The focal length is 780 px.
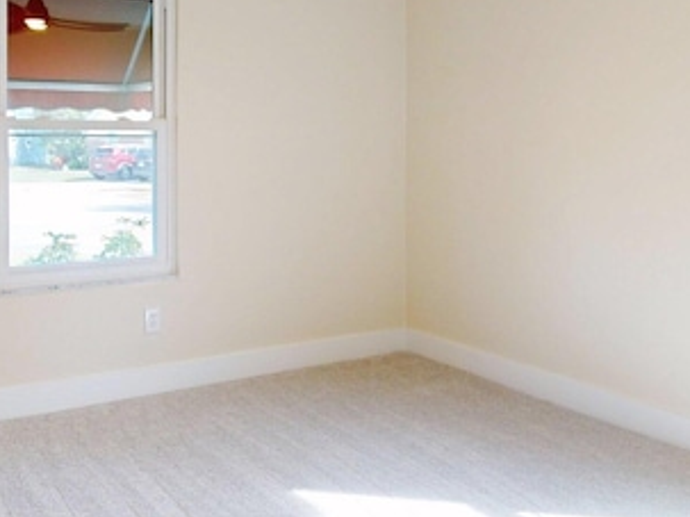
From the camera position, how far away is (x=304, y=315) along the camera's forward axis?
4.40 metres

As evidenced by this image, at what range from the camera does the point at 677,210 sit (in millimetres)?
3420

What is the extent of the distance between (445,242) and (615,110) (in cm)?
126

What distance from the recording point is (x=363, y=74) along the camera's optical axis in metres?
4.47

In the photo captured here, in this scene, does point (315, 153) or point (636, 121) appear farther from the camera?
point (315, 153)

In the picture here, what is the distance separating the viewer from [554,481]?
310 centimetres

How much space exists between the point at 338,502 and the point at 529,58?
2.33 metres

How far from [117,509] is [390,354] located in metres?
2.31

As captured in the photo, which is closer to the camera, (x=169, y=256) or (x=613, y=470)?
(x=613, y=470)

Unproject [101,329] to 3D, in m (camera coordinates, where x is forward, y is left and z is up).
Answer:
(3.68, 1.18, -0.34)

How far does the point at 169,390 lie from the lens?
390 centimetres

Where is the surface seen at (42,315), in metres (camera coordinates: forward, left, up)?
(3.49, 1.40, -0.27)

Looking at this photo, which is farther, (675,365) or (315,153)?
(315,153)

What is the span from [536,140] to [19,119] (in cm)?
248

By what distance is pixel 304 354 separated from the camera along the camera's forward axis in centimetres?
440

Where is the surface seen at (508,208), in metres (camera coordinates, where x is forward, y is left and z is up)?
(4.14, -0.82, 0.27)

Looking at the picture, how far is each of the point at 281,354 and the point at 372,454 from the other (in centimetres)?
117

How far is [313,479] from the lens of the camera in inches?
118

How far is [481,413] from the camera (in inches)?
150

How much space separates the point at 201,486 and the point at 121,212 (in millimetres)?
1491

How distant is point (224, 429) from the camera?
11.3ft
